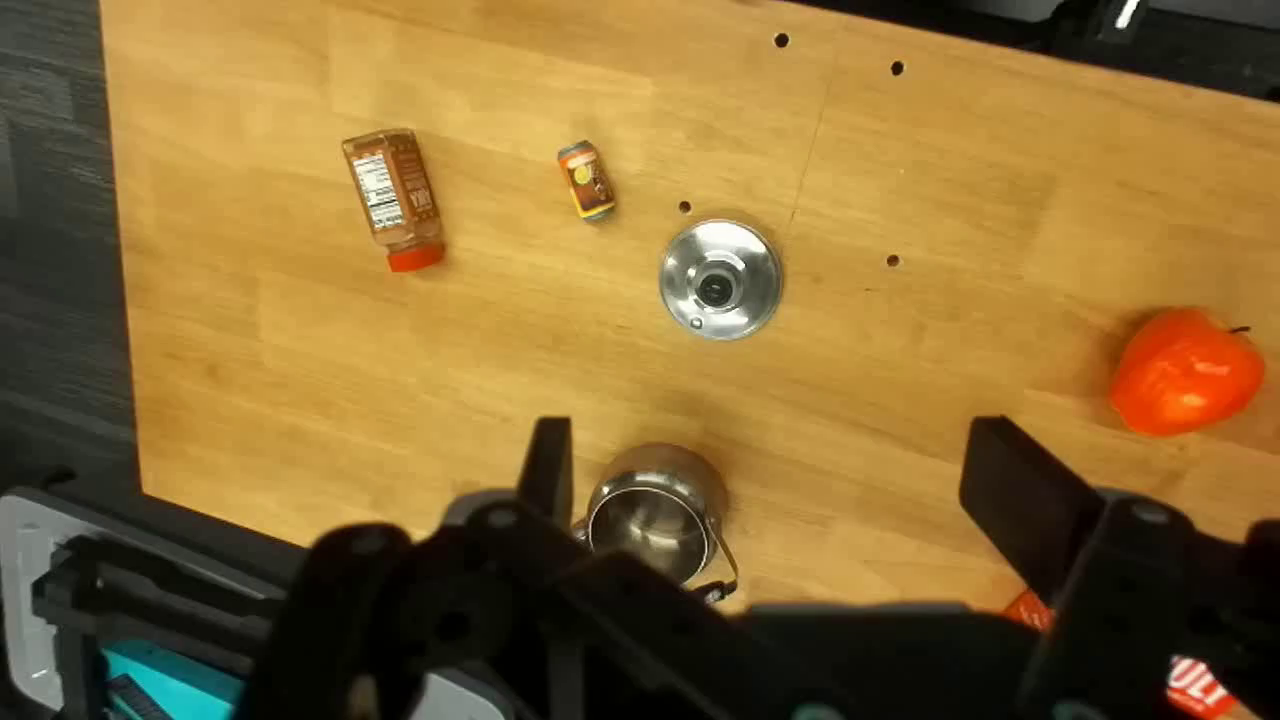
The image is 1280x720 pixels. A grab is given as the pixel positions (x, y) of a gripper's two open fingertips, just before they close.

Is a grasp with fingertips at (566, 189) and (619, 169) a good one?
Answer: Yes

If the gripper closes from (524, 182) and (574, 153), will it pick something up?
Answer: No

